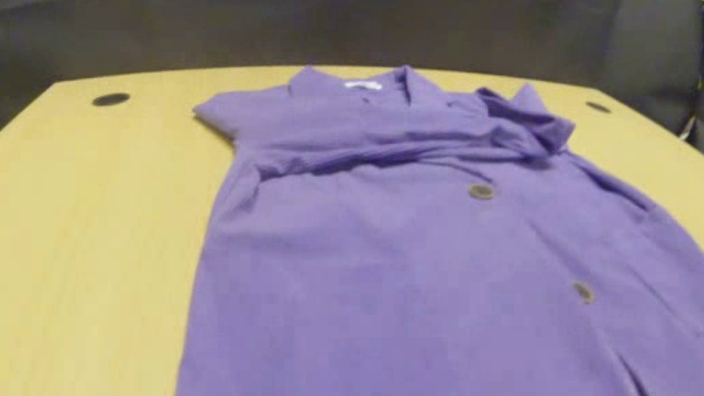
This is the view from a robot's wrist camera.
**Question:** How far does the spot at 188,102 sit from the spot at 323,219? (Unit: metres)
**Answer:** approx. 0.369 meters

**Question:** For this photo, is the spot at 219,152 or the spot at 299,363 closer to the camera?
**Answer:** the spot at 299,363

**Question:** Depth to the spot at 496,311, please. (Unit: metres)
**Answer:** approx. 0.272 meters

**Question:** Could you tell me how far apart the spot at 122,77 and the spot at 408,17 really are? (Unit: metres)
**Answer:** approx. 0.558 meters

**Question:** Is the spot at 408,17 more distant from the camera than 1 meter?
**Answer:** no

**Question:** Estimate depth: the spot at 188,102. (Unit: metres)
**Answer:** approx. 0.584 meters

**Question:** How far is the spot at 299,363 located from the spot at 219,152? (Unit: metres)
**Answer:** approx. 0.293 meters

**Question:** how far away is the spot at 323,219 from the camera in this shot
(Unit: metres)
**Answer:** approx. 0.338 meters

